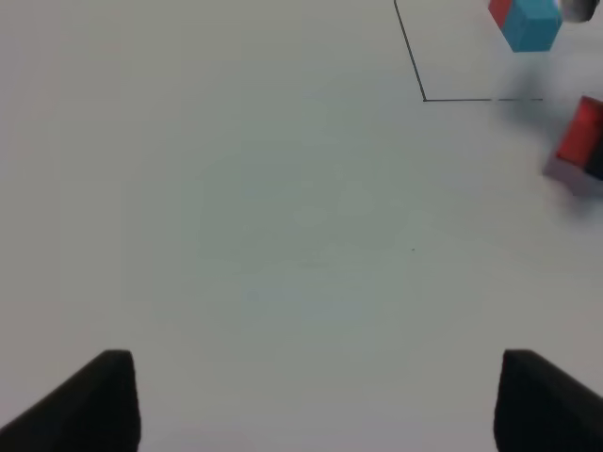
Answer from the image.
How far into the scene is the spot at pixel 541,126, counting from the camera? 55.1 cm
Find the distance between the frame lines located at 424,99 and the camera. 57.3 cm
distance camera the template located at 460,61 61.9 cm
